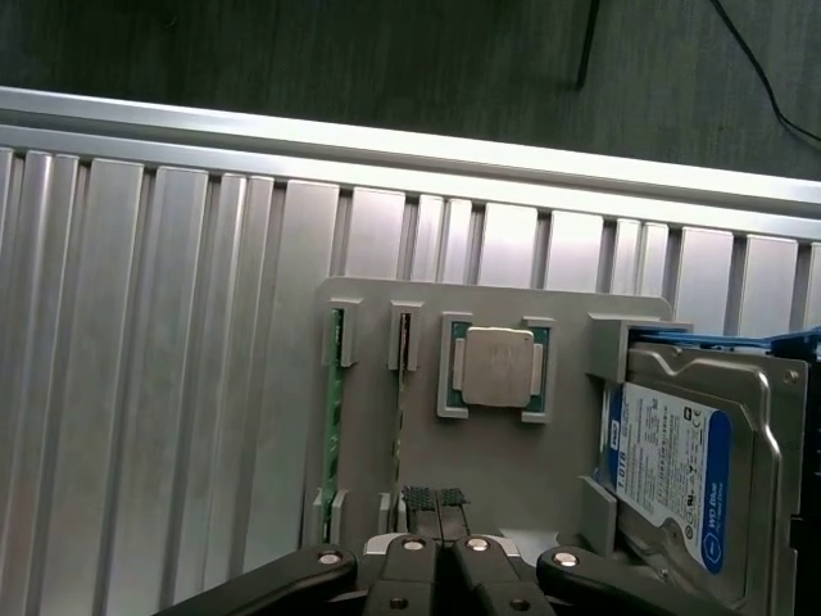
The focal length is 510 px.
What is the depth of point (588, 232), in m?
0.302
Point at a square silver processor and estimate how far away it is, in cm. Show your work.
Position in the image: (497, 371)
Endpoints: (495, 405), (500, 328)
Apparent size = √((500 - 495)² + (405 - 328)²) = 77 px
Actual size ≈ 4.3 cm
Distance from the camera = focal length × actual size / apparent size = 510 × 4.3 / 77 = 28.5 cm
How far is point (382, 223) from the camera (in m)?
0.301
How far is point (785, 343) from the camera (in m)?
0.159
